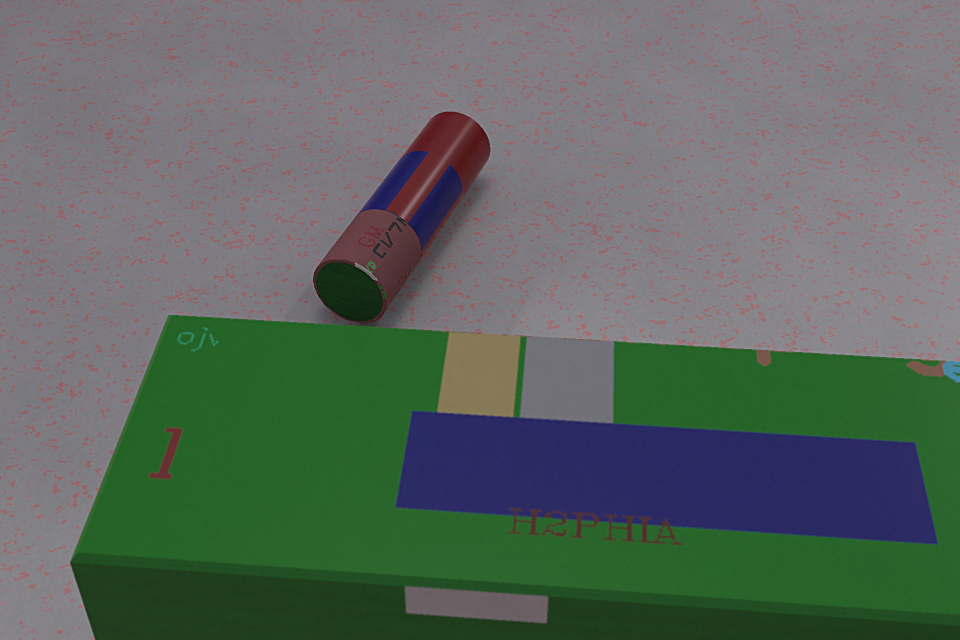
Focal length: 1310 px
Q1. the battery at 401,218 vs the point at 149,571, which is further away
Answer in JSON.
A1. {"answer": "battery at 401,218"}

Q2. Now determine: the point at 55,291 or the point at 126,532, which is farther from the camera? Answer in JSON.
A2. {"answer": "point at 55,291"}

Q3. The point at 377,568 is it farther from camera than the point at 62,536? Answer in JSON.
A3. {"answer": false}

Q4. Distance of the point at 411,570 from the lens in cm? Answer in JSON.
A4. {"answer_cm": 14.1}

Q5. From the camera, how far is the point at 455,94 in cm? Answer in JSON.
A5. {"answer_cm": 37.3}

